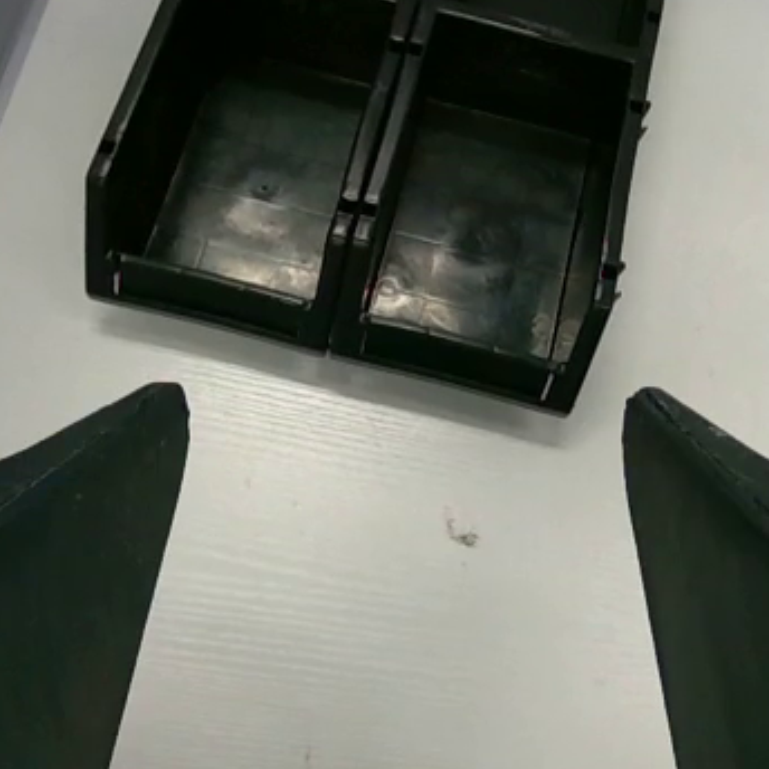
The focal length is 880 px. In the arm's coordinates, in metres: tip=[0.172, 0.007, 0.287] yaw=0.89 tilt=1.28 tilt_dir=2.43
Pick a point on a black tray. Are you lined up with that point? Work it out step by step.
Black tray: at (240, 141)
Where the gripper would land if lowered vertically: (358, 570)
Error right in the picture ≈ -0.072 m
Error up in the picture ≈ 0.219 m
Picture right, in the arm's axes = (cos(yaw), sin(yaw)) = (cos(0.89), sin(0.89)) = (0.629, 0.777)
Picture up, in the arm's axes = (-sin(yaw), cos(yaw)) = (-0.777, 0.629)
Move = error right × picture right + error up × picture up = -0.072 × (0.629, 0.777) + 0.219 × (-0.777, 0.629) = (-0.215, 0.082) m
Goal = tip + move = (0.172, 0.007) + (-0.215, 0.082) = (-0.043, 0.089) m
Distance to move = √((-0.215)² + 0.082²) = 0.230 m
Lined up (within 0.02 m)? 0.230 ≥ 0.02, so no
